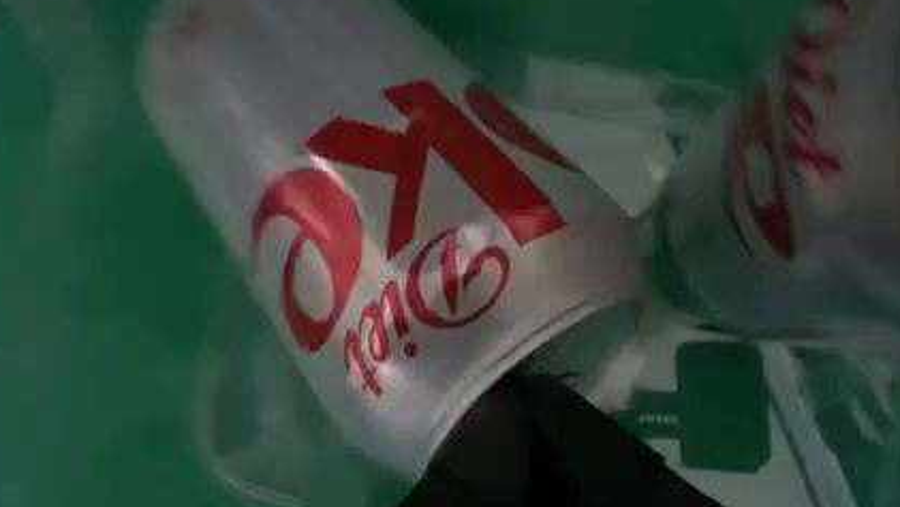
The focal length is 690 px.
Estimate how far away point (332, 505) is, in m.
0.208
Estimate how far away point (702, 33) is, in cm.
19.7
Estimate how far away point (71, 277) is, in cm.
22.5
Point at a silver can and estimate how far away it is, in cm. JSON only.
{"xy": [426, 236], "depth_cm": 10.3}
